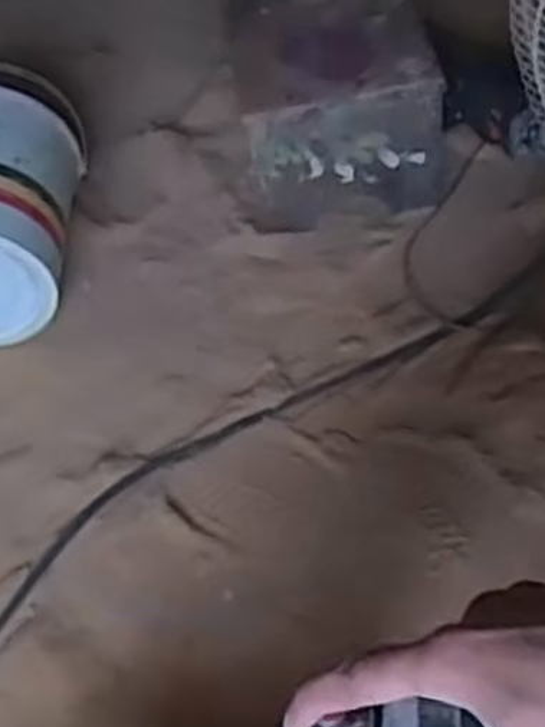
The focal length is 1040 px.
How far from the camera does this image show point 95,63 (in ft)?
3.959

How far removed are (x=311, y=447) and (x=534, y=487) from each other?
0.188 metres

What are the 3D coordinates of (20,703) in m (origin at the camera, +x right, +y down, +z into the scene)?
(-0.177, 0.237, 0.802)

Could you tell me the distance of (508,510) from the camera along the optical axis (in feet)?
2.746

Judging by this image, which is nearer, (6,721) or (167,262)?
(6,721)

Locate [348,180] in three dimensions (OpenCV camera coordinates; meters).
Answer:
(0.075, -0.180, 1.008)

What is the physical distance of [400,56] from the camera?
95.9cm

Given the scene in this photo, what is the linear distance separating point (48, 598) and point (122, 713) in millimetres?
111

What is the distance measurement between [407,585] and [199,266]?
39.8 centimetres

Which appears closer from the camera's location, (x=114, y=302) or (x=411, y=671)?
(x=411, y=671)

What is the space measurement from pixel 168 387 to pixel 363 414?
178 mm

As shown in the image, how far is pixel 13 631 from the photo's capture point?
836mm

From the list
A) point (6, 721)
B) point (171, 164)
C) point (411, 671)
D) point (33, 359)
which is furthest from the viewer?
point (171, 164)

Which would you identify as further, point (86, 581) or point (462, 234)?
point (462, 234)

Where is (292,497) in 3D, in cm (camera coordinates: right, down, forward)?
(1.8, 10.7, 87.4)

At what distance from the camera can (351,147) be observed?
3.211 feet

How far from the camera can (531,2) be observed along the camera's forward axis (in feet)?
2.057

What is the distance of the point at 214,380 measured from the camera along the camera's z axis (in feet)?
3.161

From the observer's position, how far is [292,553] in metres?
0.843

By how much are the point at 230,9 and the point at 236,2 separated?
1.4 centimetres

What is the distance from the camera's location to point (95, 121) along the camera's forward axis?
1.159 meters

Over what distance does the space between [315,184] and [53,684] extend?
0.490 meters

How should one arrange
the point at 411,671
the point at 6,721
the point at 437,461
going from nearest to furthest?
the point at 411,671 < the point at 6,721 < the point at 437,461
